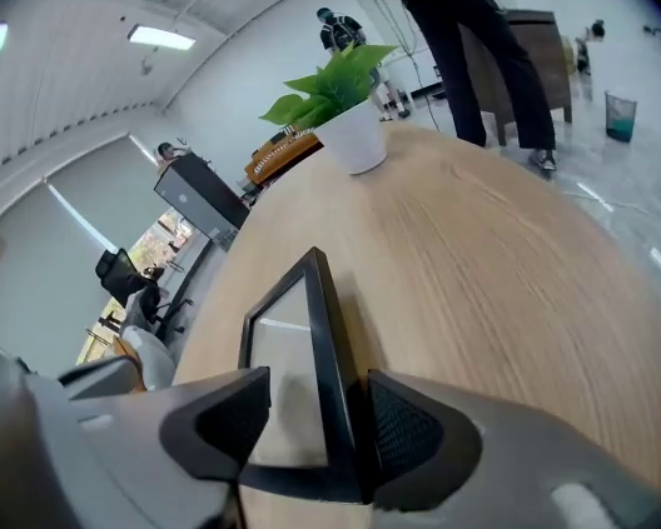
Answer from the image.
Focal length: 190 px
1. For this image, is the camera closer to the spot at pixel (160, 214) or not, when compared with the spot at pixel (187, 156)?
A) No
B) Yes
A
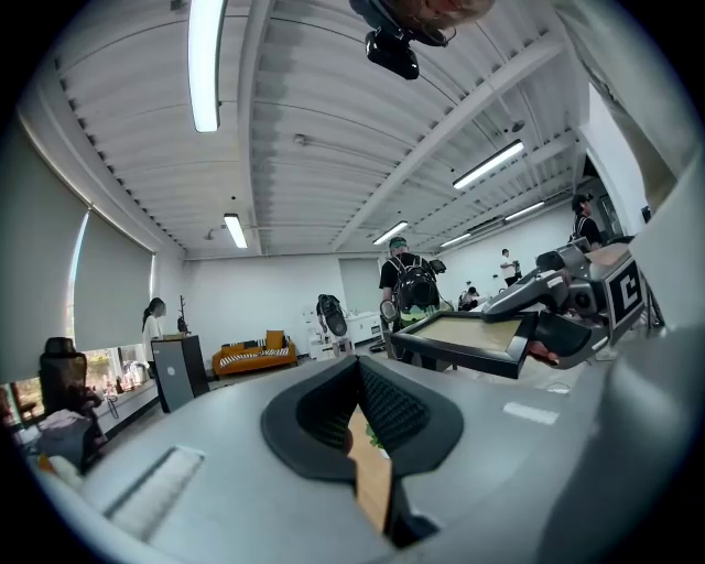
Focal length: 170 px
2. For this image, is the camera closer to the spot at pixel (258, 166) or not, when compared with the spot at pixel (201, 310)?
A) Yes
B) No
A
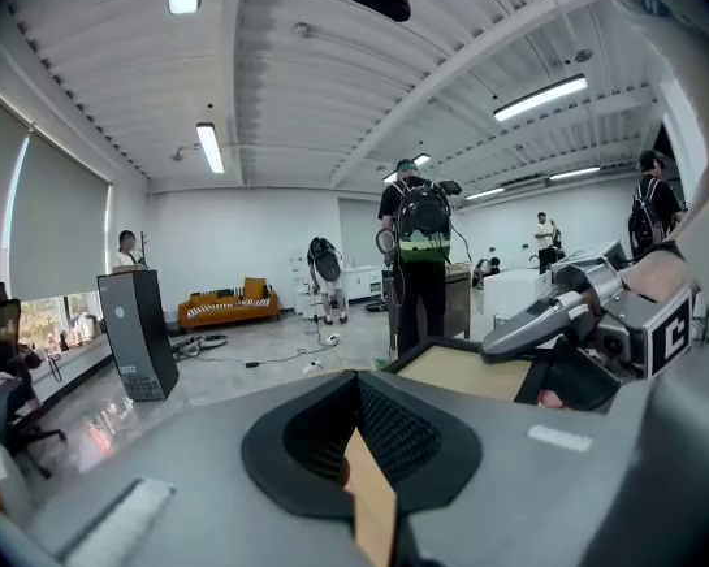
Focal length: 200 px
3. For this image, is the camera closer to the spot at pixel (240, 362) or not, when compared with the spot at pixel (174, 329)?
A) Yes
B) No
A
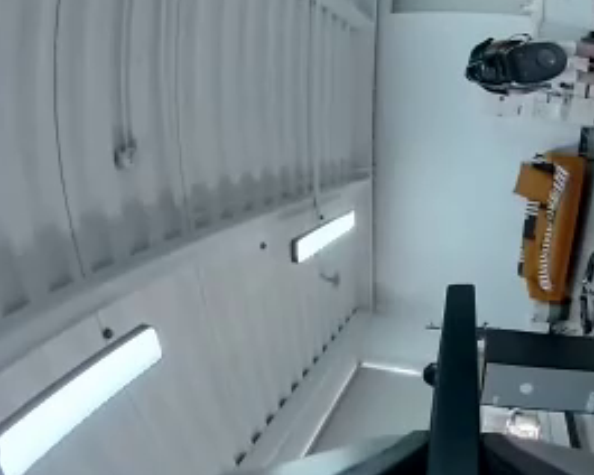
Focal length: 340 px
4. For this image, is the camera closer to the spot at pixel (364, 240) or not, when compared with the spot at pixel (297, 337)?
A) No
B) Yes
A
